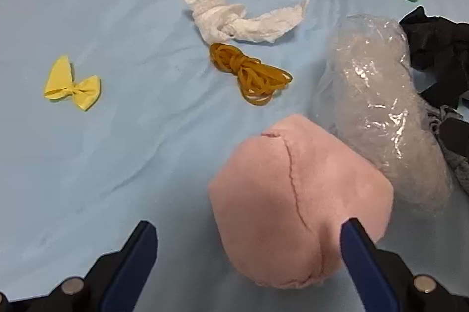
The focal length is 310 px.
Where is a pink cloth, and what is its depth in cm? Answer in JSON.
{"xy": [283, 197], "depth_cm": 14.4}
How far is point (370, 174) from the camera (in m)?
0.164
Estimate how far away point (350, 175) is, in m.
0.156
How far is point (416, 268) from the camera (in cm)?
18.8
